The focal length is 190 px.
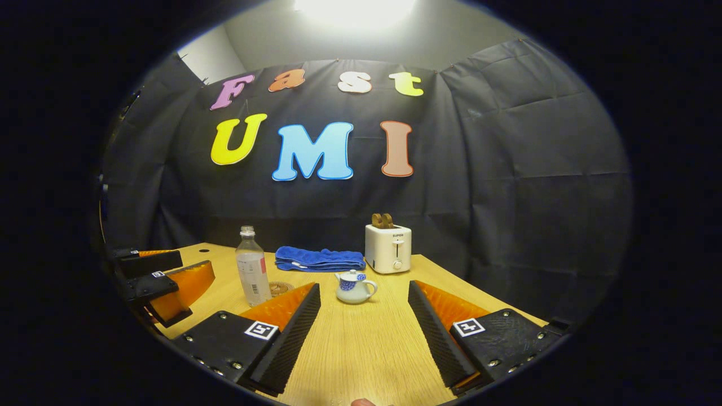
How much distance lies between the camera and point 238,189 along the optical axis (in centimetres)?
67.3

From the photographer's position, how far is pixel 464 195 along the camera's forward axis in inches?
29.93

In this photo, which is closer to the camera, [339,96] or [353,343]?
[353,343]

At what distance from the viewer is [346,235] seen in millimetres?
756

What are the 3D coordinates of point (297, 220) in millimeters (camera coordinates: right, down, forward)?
(-274, 62, 747)

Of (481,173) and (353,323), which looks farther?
(481,173)

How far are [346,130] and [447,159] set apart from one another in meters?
0.49

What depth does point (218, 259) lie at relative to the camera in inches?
22.40

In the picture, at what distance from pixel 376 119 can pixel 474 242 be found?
2.596ft

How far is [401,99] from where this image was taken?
0.78m

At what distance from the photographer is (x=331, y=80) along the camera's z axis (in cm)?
76.4

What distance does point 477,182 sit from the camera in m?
0.72

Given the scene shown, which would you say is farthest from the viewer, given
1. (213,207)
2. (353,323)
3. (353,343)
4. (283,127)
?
(283,127)

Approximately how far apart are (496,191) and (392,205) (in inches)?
18.69

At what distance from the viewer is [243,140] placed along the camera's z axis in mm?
672

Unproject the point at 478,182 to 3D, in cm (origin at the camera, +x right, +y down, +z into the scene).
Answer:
(54.5, -12.9, 71.1)

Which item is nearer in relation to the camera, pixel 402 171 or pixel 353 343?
pixel 353 343

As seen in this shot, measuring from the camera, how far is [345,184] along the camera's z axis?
2.480 ft

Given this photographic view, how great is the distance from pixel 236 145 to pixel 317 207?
1.760 ft

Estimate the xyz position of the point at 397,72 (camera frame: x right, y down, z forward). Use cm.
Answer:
(21.5, -91.2, 77.8)

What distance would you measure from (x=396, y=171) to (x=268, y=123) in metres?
0.68

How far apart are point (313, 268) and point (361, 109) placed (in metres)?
0.82

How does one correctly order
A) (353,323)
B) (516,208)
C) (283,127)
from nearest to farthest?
(353,323), (516,208), (283,127)
